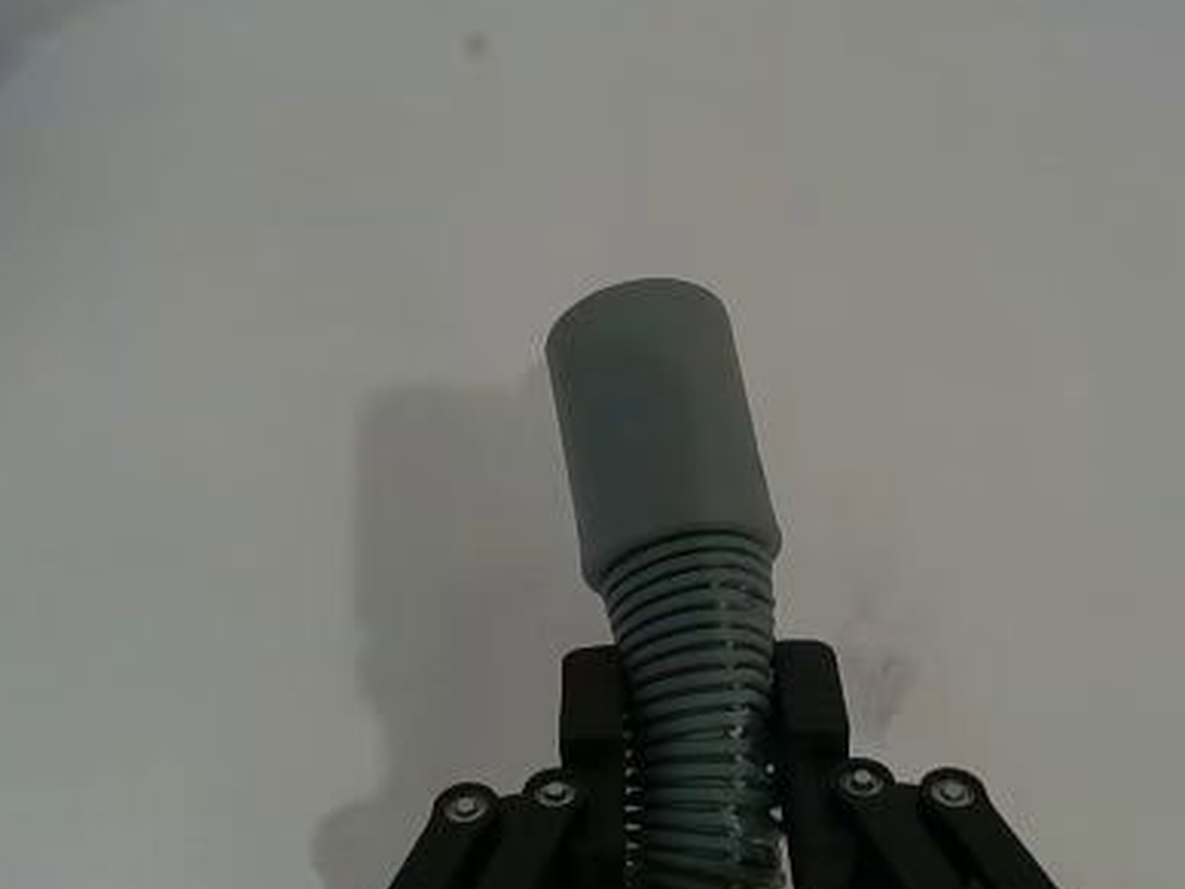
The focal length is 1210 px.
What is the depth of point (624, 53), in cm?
21.0
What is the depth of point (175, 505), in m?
0.183
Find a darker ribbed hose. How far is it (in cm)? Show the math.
Position in the image: (700, 676)
Endpoints: (609, 618), (773, 597)
Apparent size = sqrt((773 - 609)^2 + (618 - 597)^2) = 165 px
Actual size ≈ 2.2 cm
Depth = focal length * actual size / apparent size = 1210 * 2.2 / 165 = 16.1 cm
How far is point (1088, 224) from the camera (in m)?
0.198
